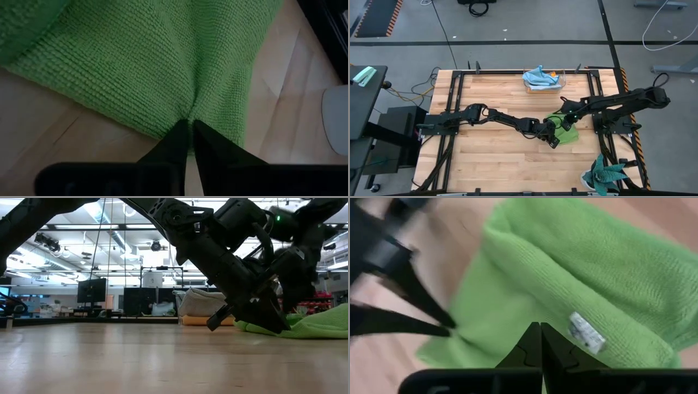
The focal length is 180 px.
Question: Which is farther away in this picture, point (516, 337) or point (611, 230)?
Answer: Point (516, 337).

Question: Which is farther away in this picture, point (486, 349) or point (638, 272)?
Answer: Point (486, 349).

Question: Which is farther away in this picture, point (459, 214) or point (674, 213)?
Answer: Point (459, 214).

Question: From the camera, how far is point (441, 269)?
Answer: 18.4 cm.

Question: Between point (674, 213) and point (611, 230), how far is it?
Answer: 3.8 cm.

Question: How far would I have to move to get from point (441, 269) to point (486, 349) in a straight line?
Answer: 9.2 cm.

